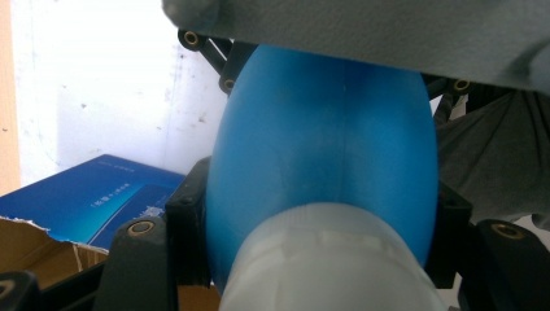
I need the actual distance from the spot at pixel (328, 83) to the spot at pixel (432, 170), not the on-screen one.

roughly 1.4 in

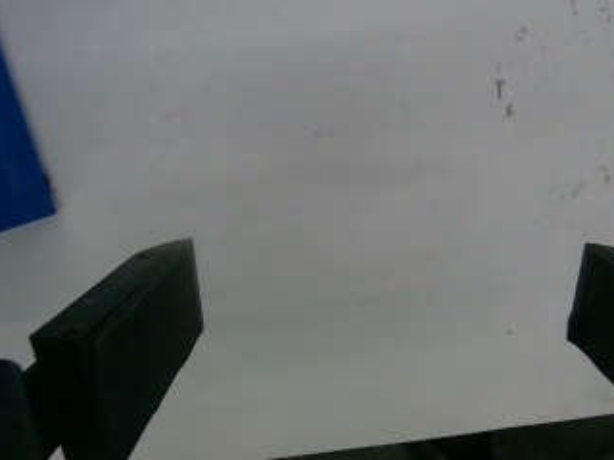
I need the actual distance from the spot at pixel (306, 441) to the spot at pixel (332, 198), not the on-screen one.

roughly 4.9 in

